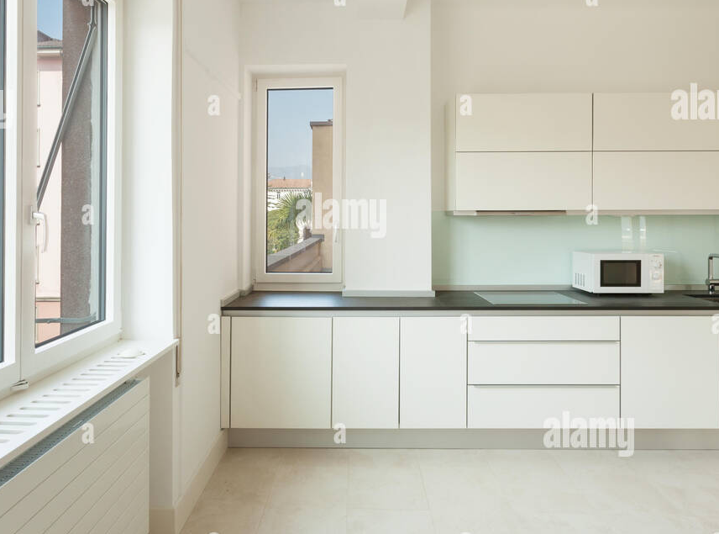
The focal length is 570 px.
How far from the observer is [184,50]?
2475mm

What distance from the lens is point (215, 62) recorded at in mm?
3054

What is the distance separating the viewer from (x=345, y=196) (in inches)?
148

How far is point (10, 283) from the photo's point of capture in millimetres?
1651

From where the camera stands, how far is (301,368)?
3303 millimetres

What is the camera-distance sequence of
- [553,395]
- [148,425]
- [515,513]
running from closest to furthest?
1. [148,425]
2. [515,513]
3. [553,395]

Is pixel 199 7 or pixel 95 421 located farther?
pixel 199 7

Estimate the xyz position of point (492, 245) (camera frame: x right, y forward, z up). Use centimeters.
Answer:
(90, 392, 14)

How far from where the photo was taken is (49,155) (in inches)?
75.0

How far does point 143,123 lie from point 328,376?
1722 millimetres

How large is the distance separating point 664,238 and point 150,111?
11.0ft

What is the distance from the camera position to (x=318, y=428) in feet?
11.0

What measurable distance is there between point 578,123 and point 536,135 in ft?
0.87

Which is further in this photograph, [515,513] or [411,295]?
[411,295]

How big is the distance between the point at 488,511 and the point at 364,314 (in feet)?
3.94

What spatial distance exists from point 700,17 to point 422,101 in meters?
1.97

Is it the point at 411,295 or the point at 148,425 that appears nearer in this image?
the point at 148,425

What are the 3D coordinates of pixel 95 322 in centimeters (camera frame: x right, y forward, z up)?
(-106, 226, -22)

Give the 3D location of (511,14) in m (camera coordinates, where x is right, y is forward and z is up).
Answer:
(1.01, 3.82, 1.69)

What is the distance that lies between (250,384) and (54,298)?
5.06ft

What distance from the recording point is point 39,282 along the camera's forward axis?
184 cm

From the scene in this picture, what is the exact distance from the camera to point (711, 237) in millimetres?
3922

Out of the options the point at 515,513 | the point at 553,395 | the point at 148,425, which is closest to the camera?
the point at 148,425
